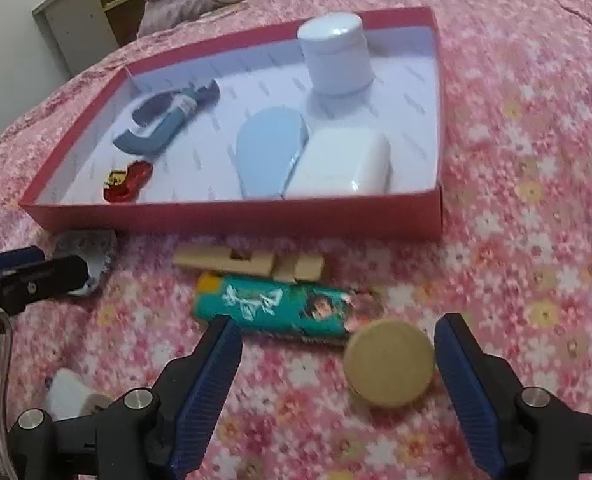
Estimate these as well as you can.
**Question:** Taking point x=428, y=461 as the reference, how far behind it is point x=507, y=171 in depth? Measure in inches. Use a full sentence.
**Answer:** Point x=507, y=171 is more remote from the camera than point x=428, y=461 by 2.1 inches.

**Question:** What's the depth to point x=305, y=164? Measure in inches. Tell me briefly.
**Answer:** Along the camera's viewing axis, point x=305, y=164 is 7.1 inches out.

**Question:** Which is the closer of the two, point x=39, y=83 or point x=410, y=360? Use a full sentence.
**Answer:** Of point x=39, y=83 and point x=410, y=360, the camera is closer to point x=410, y=360.

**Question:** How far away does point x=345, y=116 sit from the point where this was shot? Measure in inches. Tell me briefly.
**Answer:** The picture puts point x=345, y=116 at a depth of 8.7 inches.

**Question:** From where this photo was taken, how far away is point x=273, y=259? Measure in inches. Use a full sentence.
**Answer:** The distance from the camera to point x=273, y=259 comes out to 6.6 inches.

